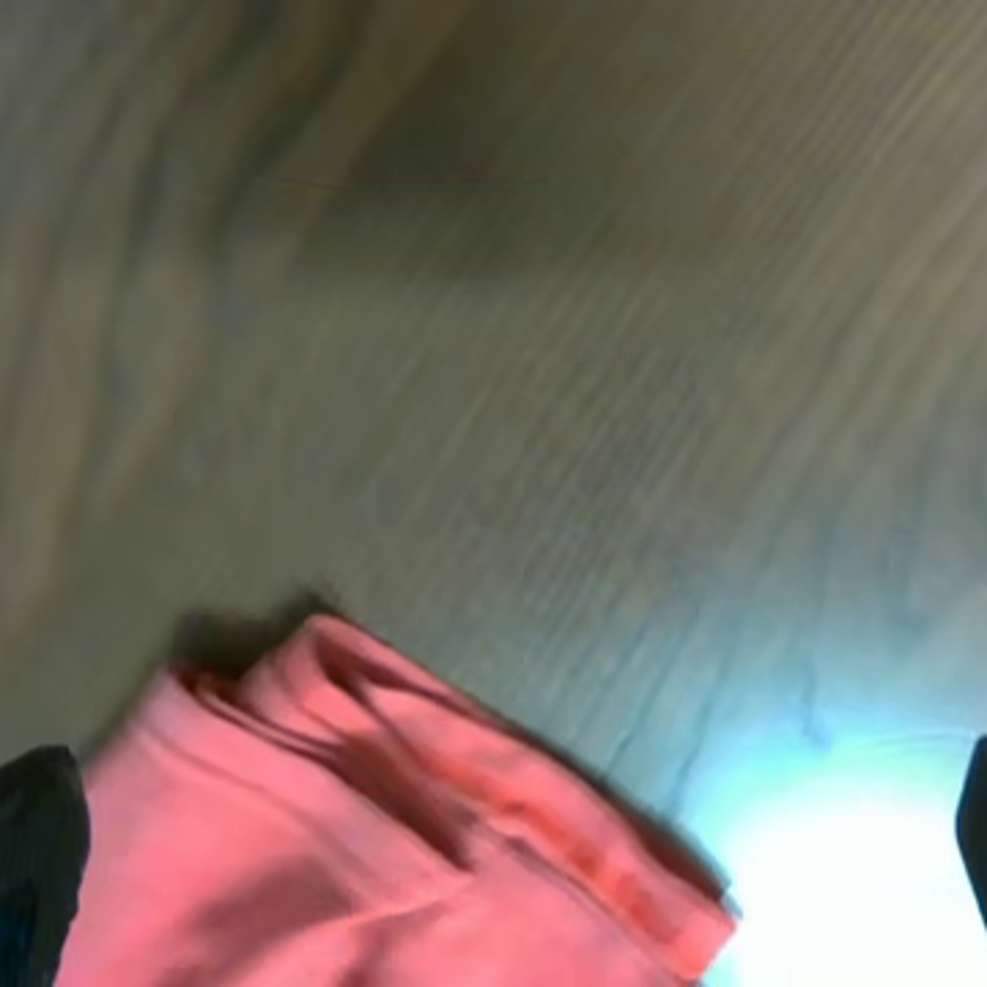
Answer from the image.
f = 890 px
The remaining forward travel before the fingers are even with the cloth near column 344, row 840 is ten centimetres.
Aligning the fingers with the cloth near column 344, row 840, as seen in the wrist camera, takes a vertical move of eleven centimetres down.
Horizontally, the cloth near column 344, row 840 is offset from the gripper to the left.
